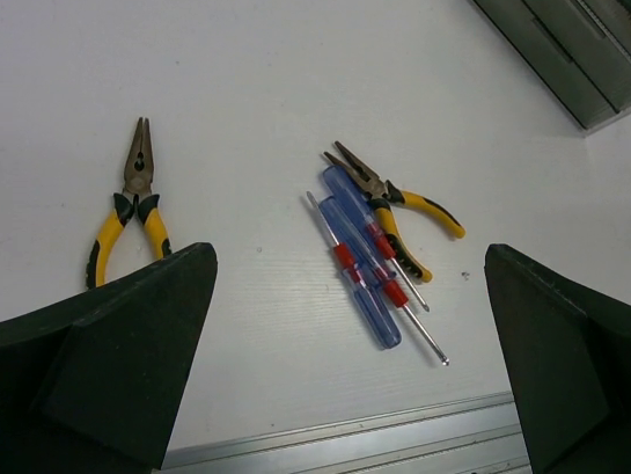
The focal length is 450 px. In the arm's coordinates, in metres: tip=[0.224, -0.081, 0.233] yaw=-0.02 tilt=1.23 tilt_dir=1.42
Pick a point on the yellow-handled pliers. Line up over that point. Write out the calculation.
Yellow-handled pliers: pixel (137, 198)
Spot straight below the gripper: (254, 310)
Gap right in the image ≈ -0.098 m
Gap up in the image ≈ 0.082 m
Image right, in the arm's axes = (cos(yaw), sin(yaw)) = (cos(-0.02), sin(-0.02)) = (1.000, -0.020)
Image up, in the arm's axes = (-sin(yaw), cos(yaw)) = (0.020, 1.000)
Move = gap right * image right + gap up * image up = -0.098 * (1.000, -0.020) + 0.082 * (0.020, 1.000) = (-0.096, 0.084) m
New position = tip + move = (0.224, -0.081) + (-0.096, 0.084) = (0.128, 0.003) m
Distance to move = sqrt((-0.096)^2 + 0.084^2) = 0.128 m
Lined up already (within 0.02 m)? 0.128 >= 0.02, so no
